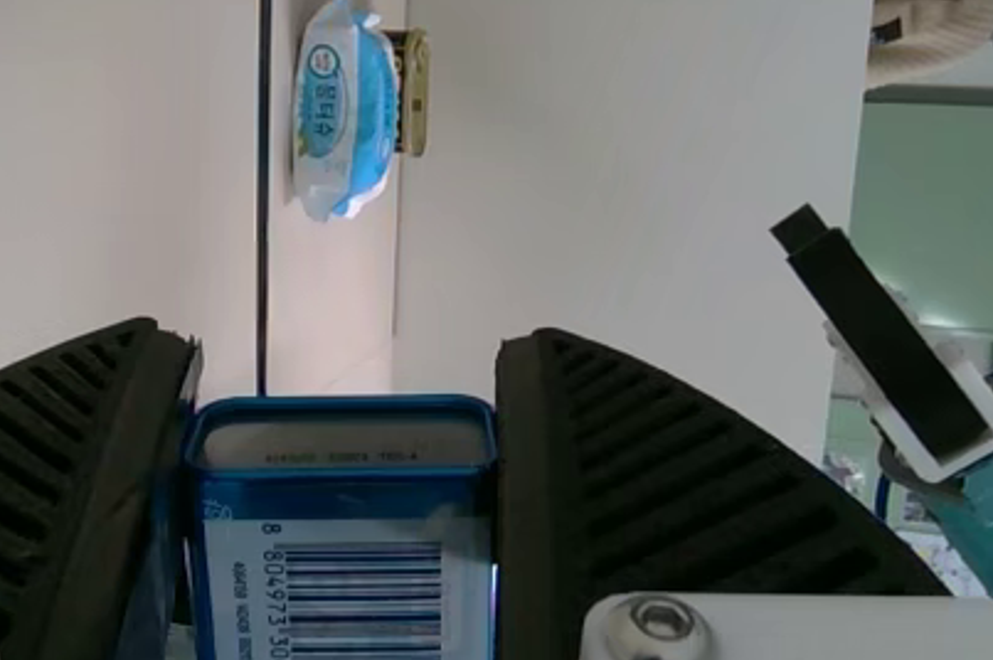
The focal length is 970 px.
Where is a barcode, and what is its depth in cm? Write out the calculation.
Position in the image: (365, 599)
Edges: (289, 627), (442, 627)
Size in the image = 442 − 289 = 153 px
True size ≈ 1.8 cm
Distance from the camera = focal length × true size / size in the image = 970 × 1.8 / 153 = 11.4 cm
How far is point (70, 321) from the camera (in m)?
0.43
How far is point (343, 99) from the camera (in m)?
0.64
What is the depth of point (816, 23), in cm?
78.1
